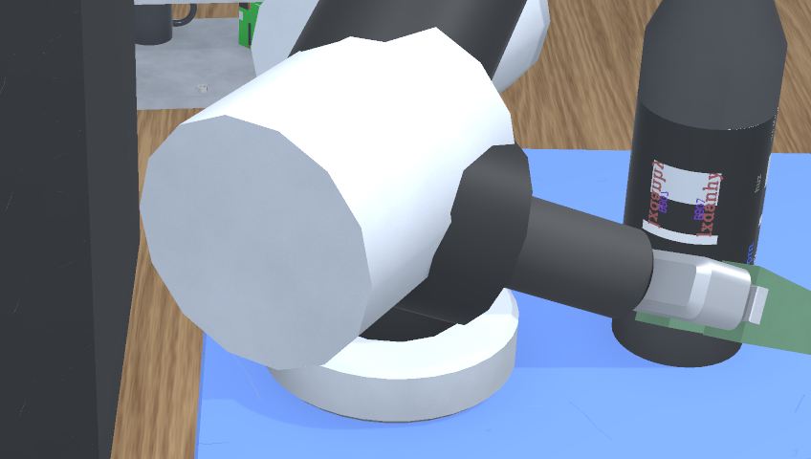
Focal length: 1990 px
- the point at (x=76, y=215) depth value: 180 cm
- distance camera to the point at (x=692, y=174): 106 cm
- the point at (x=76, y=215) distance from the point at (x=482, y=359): 81 cm
